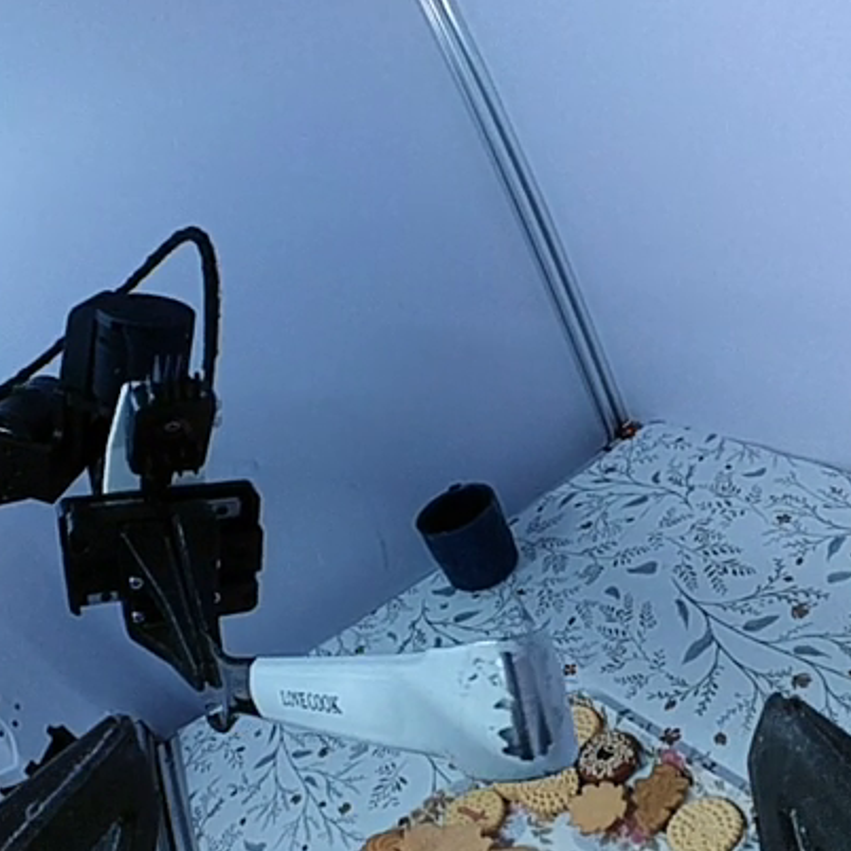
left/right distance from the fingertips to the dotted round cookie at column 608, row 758 Something like 115 mm right.
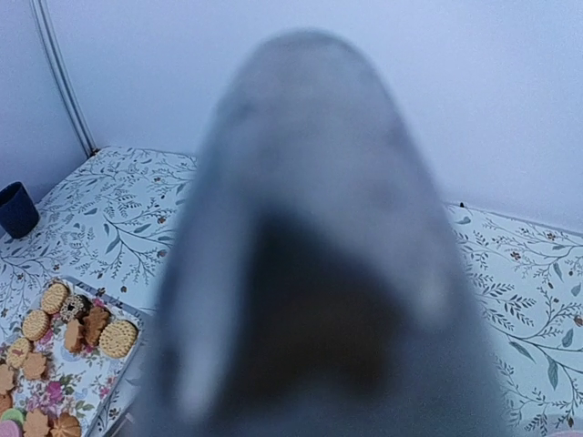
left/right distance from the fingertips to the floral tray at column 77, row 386 Something like 243 mm left.
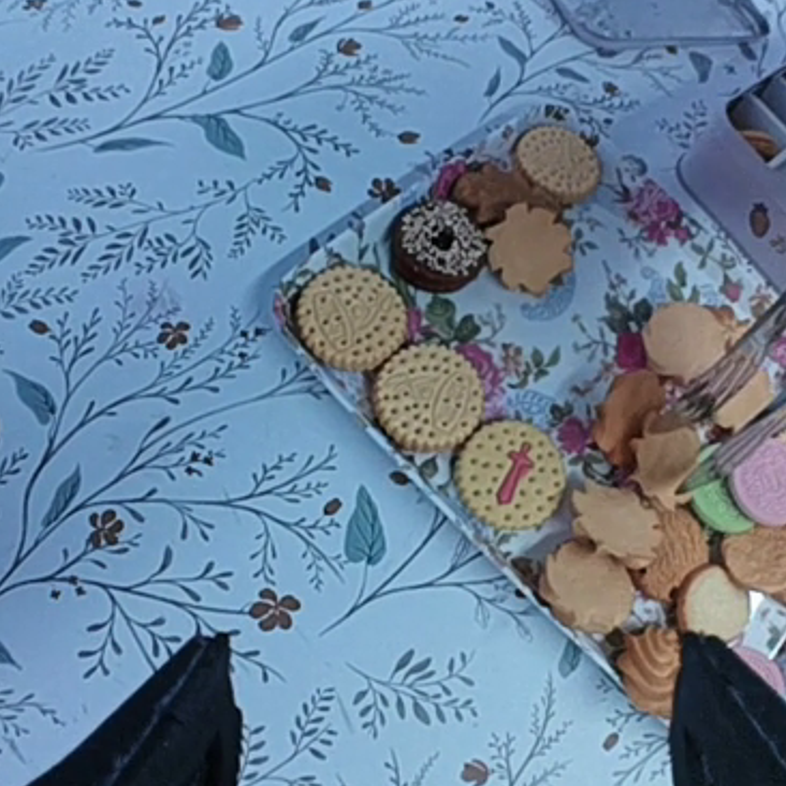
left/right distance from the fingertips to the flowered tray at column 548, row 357 Something like 43 mm right.
